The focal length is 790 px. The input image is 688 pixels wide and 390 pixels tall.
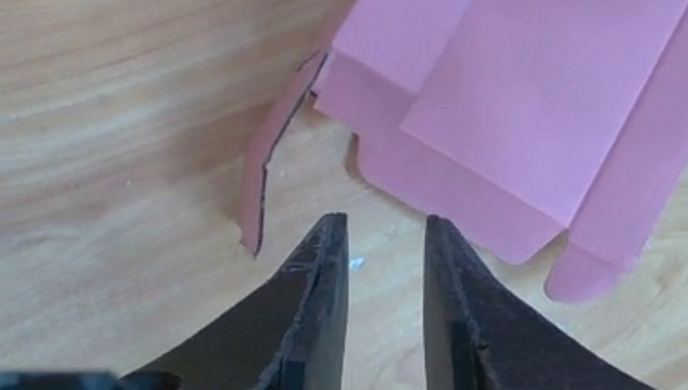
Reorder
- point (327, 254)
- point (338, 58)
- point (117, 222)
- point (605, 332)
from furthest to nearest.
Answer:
point (605, 332)
point (117, 222)
point (338, 58)
point (327, 254)

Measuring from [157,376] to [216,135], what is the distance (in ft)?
0.585

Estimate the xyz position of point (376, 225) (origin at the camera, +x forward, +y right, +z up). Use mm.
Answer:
(263, 11, -10)

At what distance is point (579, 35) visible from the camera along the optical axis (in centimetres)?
26.4

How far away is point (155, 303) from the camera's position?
0.250 meters

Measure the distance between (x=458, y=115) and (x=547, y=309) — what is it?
0.076 meters

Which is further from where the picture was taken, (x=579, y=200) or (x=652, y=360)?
(x=652, y=360)

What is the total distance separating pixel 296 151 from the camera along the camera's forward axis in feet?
0.842

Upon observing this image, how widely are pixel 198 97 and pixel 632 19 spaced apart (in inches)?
5.90

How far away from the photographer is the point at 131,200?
0.247 meters

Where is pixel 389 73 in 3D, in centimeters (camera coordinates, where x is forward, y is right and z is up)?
(18.6, 1.1, 2.9)

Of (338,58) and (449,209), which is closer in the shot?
(338,58)

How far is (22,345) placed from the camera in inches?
9.57

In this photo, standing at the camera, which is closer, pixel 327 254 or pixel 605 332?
pixel 327 254

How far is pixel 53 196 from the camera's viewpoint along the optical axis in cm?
24.3

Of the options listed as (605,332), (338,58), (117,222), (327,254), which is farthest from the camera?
(605,332)

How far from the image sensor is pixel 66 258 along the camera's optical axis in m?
0.245

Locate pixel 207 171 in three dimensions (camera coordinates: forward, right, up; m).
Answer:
(0.252, -0.043, 0.008)

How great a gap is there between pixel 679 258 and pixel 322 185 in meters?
0.136

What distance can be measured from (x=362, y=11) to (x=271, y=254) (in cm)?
9.9

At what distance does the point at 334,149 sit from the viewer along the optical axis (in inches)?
10.20

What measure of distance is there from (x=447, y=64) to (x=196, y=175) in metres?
0.090

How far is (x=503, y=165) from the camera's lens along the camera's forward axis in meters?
0.261
